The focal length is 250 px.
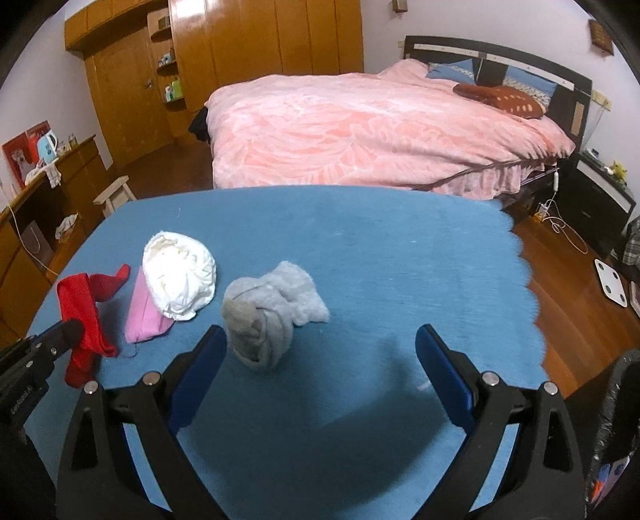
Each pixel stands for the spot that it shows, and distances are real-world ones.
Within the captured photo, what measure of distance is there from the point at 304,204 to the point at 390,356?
7.05 inches

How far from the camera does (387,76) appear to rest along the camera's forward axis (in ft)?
5.375

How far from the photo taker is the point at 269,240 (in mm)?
221

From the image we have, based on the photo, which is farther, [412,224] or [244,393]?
[412,224]

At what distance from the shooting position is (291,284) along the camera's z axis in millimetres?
154

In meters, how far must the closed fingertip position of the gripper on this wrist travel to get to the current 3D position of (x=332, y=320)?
0.032

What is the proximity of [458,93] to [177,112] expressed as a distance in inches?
114.71

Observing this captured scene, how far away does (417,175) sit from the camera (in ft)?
1.480

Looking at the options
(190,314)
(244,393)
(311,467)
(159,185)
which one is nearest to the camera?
(311,467)

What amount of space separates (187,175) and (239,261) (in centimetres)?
191.9

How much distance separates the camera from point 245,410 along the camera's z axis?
12.0cm

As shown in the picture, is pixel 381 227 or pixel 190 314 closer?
pixel 190 314

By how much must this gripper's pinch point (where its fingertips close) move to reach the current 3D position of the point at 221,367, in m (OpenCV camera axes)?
(-0.066, 0.032, 0.010)

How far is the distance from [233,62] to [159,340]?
3.011m

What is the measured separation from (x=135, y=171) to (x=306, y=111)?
2864 millimetres

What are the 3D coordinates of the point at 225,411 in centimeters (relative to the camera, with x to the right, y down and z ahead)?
(-5.8, 8.9, 11.8)

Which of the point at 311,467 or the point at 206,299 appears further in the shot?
the point at 206,299

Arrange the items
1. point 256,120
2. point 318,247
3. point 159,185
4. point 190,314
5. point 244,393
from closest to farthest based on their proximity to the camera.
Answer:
point 244,393 → point 190,314 → point 318,247 → point 256,120 → point 159,185

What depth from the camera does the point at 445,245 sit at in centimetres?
20.0

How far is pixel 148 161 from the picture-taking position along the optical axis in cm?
226.2

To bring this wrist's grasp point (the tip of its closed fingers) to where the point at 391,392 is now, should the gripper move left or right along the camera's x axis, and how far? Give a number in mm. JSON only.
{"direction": "right", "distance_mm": 39}

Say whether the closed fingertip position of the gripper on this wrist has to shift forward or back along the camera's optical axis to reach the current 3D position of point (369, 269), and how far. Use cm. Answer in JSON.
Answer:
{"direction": "forward", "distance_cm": 5.9}

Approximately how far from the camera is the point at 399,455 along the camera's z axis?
0.314 ft

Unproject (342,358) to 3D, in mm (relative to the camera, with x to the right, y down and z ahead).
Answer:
(12, 58, 141)

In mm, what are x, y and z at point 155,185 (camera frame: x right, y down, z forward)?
(-1430, -658, 1667)

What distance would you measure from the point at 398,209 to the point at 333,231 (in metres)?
0.075

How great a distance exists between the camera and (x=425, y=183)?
1.525 feet
